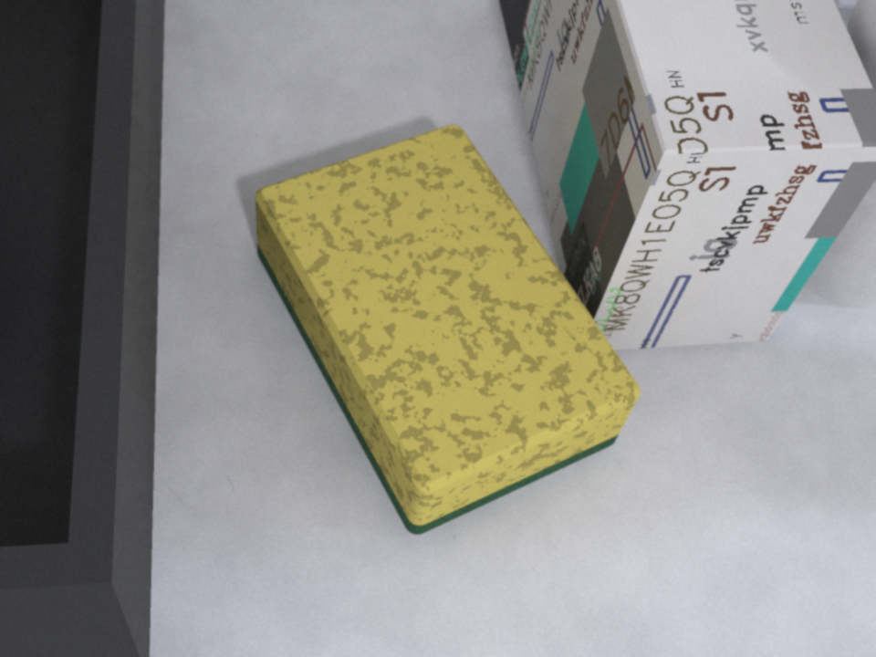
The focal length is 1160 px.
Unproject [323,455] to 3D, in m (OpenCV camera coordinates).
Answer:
(-0.033, 0.037, 0.338)

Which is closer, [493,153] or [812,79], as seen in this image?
[812,79]

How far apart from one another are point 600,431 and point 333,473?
0.256 ft

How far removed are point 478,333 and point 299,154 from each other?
0.109 metres

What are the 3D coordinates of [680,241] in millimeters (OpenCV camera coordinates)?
(67, -24, 319)

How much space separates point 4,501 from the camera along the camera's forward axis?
0.317 meters

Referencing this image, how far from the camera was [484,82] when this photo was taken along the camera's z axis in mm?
424

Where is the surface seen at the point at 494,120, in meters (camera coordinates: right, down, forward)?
(0.020, -0.074, 0.415)

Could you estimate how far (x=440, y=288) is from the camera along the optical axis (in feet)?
1.098

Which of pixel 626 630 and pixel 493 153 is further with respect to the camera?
pixel 493 153

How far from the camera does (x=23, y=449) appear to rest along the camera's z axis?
32.6 cm

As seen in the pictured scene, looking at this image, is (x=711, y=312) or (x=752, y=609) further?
(x=711, y=312)

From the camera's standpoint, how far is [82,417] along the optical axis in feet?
0.834

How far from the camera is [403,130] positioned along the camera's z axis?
40.8 centimetres

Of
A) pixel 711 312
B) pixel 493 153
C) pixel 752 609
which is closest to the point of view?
pixel 752 609

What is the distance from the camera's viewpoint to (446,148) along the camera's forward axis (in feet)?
1.191

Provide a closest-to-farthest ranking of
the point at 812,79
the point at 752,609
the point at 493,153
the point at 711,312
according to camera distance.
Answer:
the point at 812,79 → the point at 752,609 → the point at 711,312 → the point at 493,153

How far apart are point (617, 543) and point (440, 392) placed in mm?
70

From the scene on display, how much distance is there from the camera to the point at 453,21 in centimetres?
43.9

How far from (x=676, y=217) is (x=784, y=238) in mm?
38

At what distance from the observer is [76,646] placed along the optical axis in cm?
26.8

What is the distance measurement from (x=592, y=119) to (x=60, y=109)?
181 mm

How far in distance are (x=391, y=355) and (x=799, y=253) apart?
0.121m
